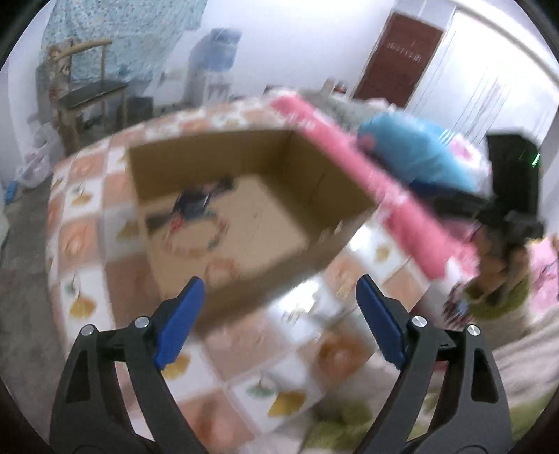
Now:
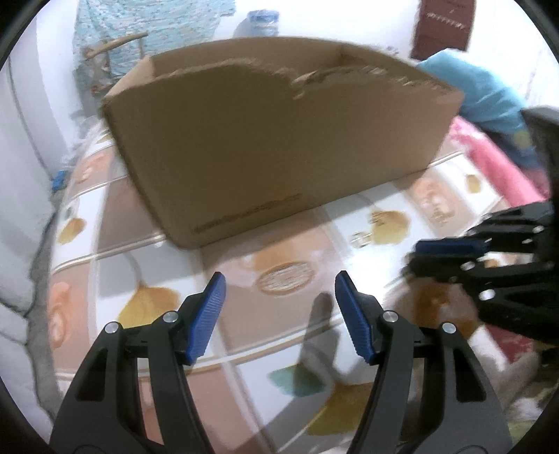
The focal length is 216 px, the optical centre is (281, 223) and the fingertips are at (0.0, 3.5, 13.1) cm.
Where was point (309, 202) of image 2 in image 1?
[256, 290]
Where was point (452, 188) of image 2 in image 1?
[362, 261]
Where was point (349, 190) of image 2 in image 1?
[283, 277]
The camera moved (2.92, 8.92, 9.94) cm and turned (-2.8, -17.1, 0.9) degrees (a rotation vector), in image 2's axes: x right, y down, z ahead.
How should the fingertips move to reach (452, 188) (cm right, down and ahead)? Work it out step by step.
Match in image 1: (362, 261)
Lens distortion: too large to triangulate
Depth by eye ≈ 20.3 cm
Right of the camera ≈ 21.3 cm
Down from the camera ≈ -4.3 cm
Offset = (right, down, depth) - fingertips = (21.3, -4.3, 20.3) - (0.0, 3.5, 13.1) = (21.3, -7.8, 7.2) cm
If I closed now, would that point be between the fingertips? no
